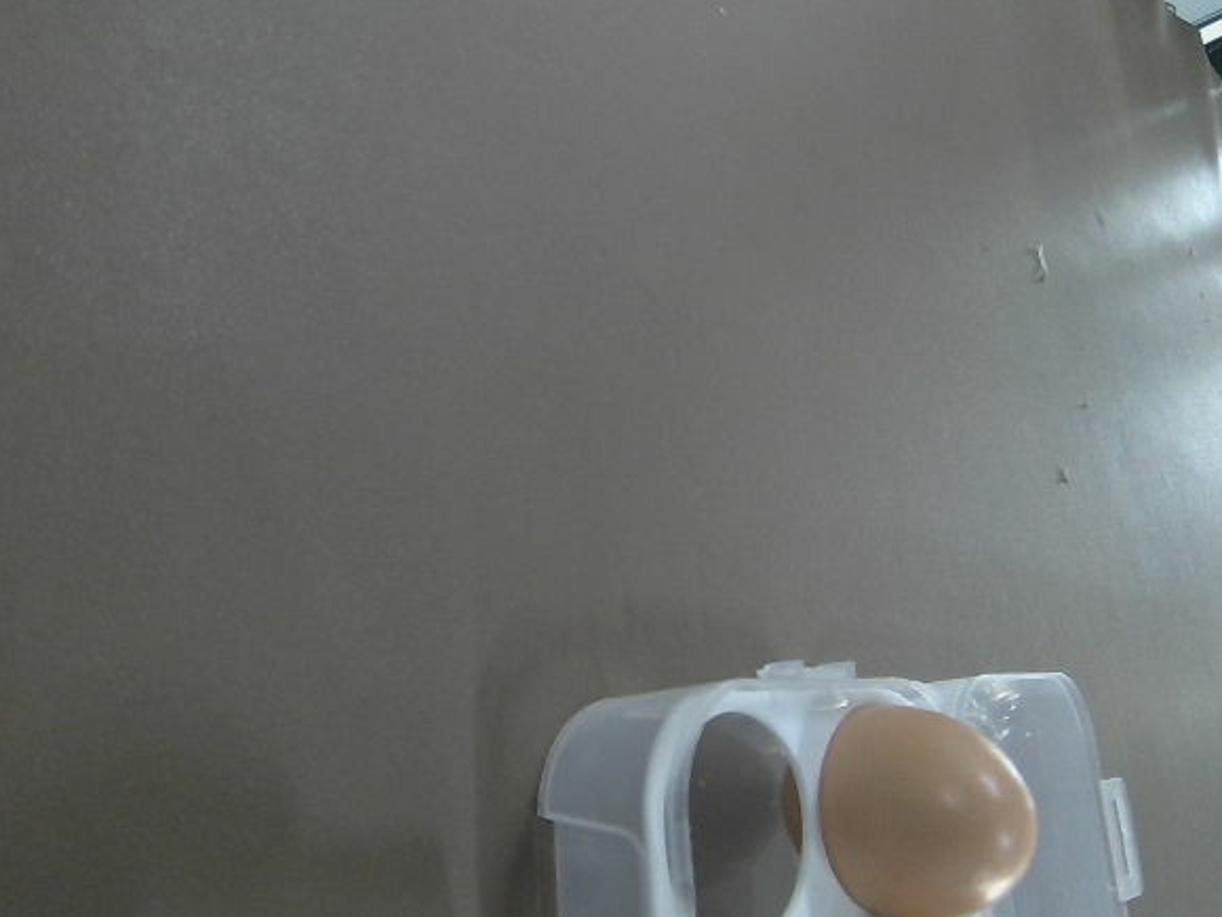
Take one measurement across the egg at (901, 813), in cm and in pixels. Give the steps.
True size ~ 4.0 cm
Opposite edges: (820, 813), (1035, 813)
Apparent size = 1035 - 820 = 215 px
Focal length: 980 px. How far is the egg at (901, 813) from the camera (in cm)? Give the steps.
Distance from the camera = focal length * true size / apparent size = 980 * 4.0 / 215 = 18.2 cm
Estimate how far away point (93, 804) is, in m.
0.14
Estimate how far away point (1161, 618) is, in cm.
45.0
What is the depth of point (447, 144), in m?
0.21
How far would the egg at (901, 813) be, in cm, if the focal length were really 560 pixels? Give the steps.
Distance from the camera = focal length * true size / apparent size = 560 * 4.0 / 215 = 10.4 cm
